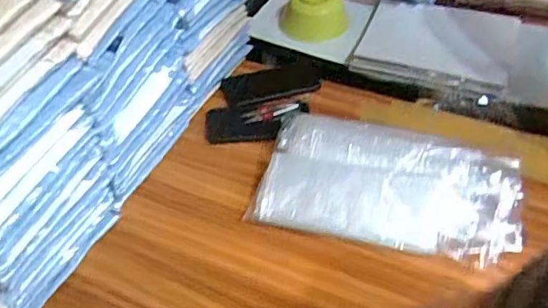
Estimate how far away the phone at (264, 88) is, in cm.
95.7
